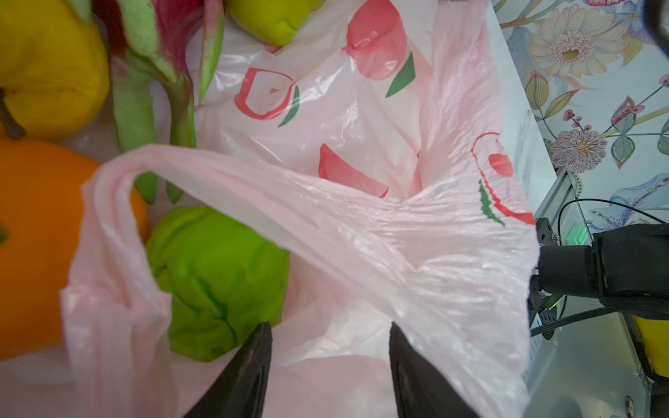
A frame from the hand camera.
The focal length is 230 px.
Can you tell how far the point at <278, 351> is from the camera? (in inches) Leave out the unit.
6.0

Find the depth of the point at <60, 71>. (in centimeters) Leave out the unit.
9.3

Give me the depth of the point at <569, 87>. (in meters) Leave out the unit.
0.472

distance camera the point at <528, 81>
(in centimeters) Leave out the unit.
51.4

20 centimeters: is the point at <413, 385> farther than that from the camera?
no

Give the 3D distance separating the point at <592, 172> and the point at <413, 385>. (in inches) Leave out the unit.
27.1

